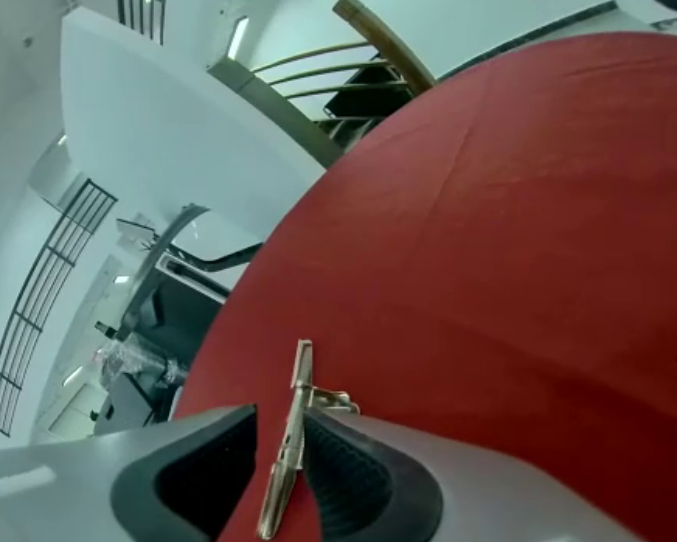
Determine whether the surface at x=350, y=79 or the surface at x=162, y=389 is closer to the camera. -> the surface at x=162, y=389
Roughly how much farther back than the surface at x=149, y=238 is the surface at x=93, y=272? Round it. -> 80 centimeters
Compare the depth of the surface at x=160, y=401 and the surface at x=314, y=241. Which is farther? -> the surface at x=160, y=401
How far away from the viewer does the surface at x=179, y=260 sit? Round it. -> 79 centimeters
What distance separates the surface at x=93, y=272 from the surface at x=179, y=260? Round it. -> 407 centimeters
